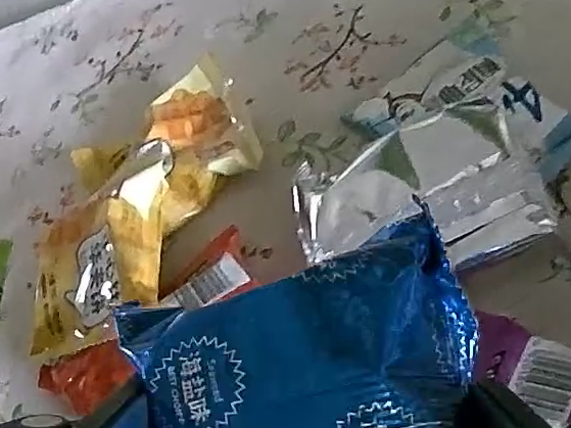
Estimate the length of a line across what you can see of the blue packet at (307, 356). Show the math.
Actual size ~ 5.8 cm
Opposite edges: (149, 406), (469, 306)
Size in the image = sqrt((469 - 149)**2 + (406 - 306)**2) = 335 px
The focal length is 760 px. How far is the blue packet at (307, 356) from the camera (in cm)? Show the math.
Depth = focal length * actual size / size in the image = 760 * 5.8 / 335 = 13.2 cm
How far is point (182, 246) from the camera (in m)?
0.29
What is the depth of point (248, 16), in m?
0.36
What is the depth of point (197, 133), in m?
0.30
